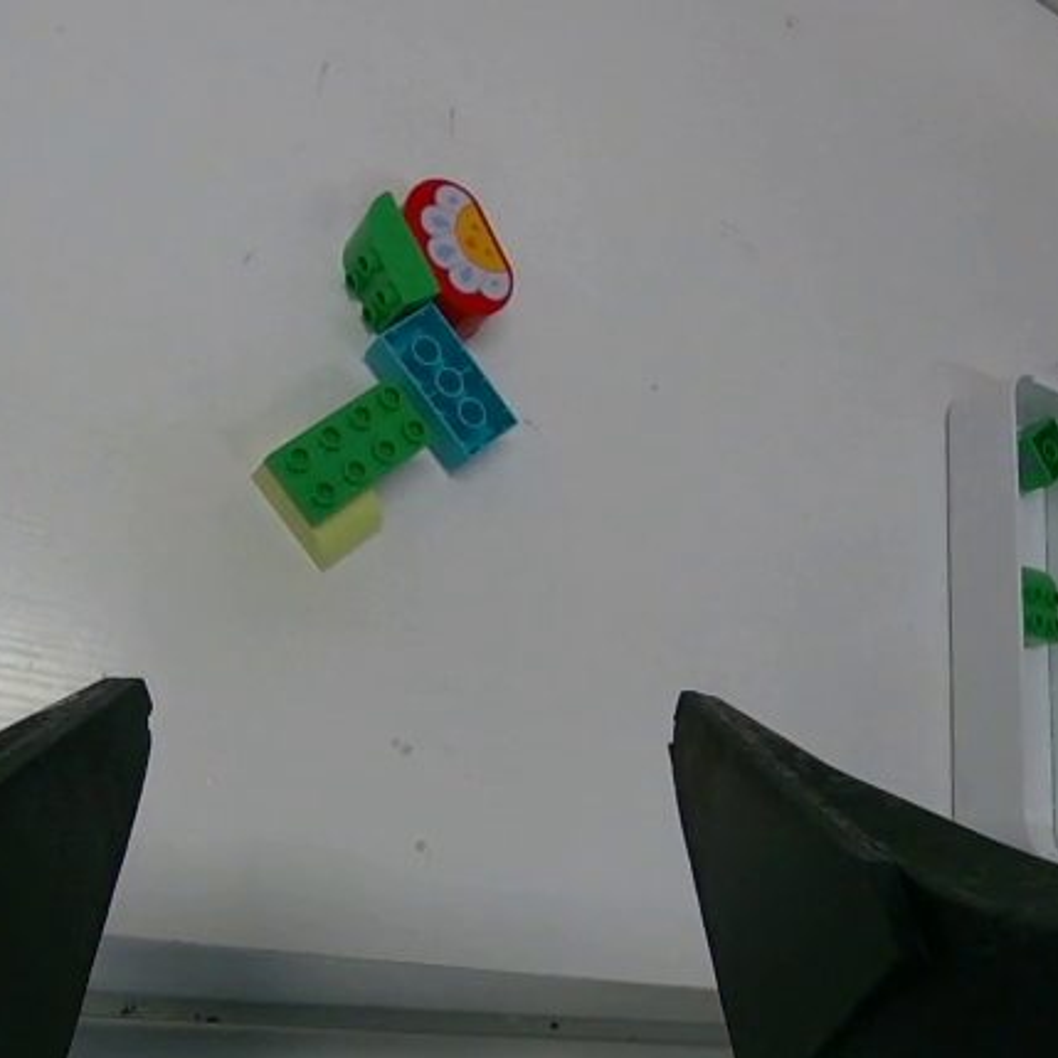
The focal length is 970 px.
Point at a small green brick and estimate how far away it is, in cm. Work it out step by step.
Location: (383, 262)
Endpoints: (360, 222), (406, 315)
Apparent size = sqrt((406 - 360)^2 + (315 - 222)^2) = 104 px
Physical size ≈ 4.4 cm
Distance from the camera = focal length * physical size / apparent size = 970 * 4.4 / 104 = 41.0 cm
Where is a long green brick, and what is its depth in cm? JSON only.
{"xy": [353, 450], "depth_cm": 37.6}
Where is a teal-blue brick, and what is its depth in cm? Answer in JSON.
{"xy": [445, 388], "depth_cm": 41.4}
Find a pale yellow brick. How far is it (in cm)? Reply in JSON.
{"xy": [329, 526], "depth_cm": 37.8}
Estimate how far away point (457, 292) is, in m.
0.405
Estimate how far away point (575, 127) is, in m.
0.489
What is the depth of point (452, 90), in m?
0.462
